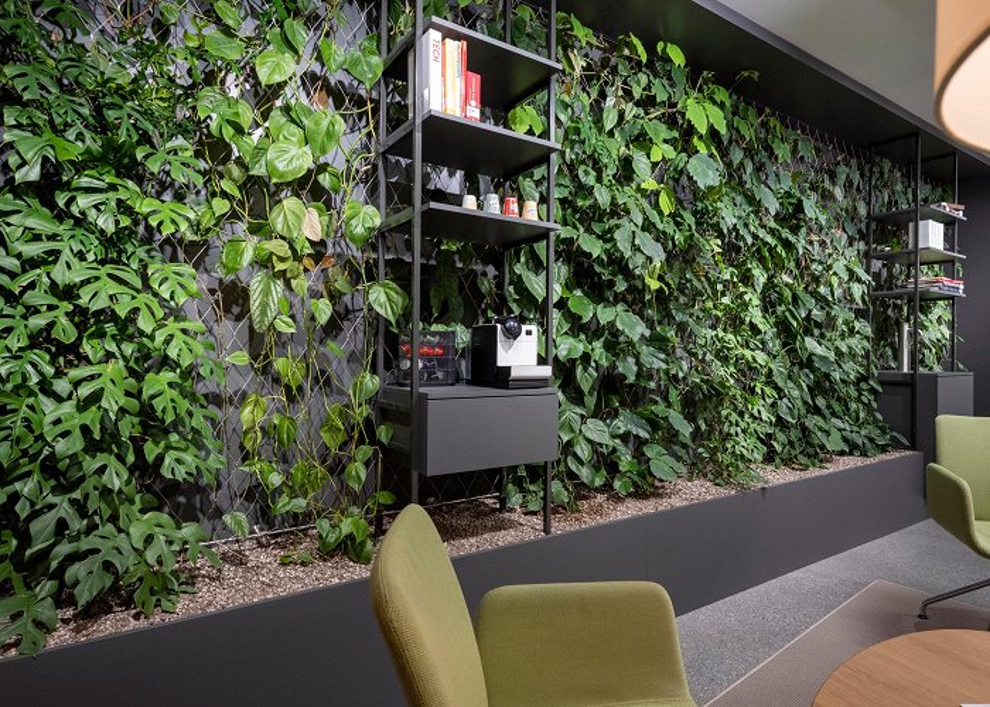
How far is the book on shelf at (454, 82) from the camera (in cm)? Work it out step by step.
Endpoints: (454, 40), (454, 115)
Actual size ≈ 27.2 cm
Apparent size = 115 - 40 = 75 px
Focal length ≈ 570 px
Distance from the camera = focal length × actual size / apparent size = 570 × 27.2 / 75 = 206.7 cm
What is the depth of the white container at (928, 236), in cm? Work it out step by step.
Endpoints: (908, 234), (944, 234)
Actual size ≈ 27.4 cm
Apparent size = 944 - 908 = 36 px
Distance from the camera = focal length × actual size / apparent size = 570 × 27.4 / 36 = 433.8 cm
